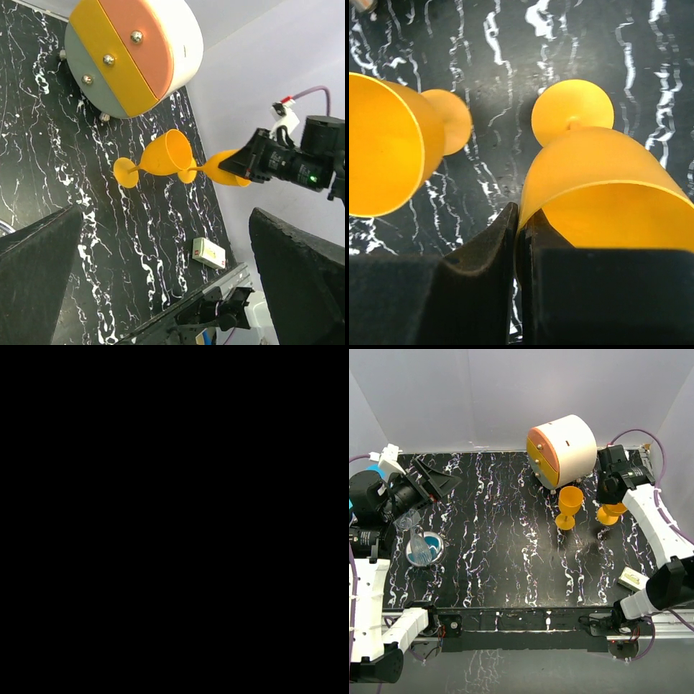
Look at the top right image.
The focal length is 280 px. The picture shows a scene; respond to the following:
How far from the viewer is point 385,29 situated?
30.3cm

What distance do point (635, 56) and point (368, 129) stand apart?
0.899ft

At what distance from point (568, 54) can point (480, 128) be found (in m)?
0.128

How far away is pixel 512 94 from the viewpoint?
0.318 m

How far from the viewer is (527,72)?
12.26 inches

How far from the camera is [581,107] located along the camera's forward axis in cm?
24.4

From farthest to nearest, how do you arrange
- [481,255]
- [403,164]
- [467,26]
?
1. [467,26]
2. [403,164]
3. [481,255]

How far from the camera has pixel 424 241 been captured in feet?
1.203

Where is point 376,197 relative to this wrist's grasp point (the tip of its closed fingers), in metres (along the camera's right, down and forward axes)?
(-0.100, -0.001, 0.051)

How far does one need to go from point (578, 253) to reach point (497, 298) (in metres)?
0.041

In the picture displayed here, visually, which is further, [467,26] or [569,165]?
[467,26]

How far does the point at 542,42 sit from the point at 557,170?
23.2 cm

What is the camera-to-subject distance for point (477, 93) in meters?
0.318

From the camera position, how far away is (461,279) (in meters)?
0.043

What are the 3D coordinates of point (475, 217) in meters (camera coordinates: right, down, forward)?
(-0.057, 0.056, 0.357)

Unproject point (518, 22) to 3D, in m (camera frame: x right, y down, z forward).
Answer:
(-0.003, -0.158, 0.299)

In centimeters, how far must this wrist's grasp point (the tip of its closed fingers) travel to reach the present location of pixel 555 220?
3.3

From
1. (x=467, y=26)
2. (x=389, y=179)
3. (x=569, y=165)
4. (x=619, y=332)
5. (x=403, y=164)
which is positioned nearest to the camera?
(x=619, y=332)

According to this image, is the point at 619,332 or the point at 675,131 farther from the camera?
the point at 675,131

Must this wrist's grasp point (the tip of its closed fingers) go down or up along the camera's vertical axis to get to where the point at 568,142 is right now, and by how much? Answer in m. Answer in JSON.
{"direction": "up", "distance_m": 0.033}

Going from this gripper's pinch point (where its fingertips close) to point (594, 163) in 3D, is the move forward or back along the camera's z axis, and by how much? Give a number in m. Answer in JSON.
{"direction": "back", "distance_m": 0.039}

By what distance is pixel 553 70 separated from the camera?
310 mm

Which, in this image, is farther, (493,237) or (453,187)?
(453,187)

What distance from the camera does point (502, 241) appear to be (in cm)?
9.0

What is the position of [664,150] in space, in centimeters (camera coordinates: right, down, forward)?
(17.3, -2.7, 33.2)

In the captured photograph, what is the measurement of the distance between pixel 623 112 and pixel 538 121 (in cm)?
12.2

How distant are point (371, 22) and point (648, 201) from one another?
32.1 centimetres
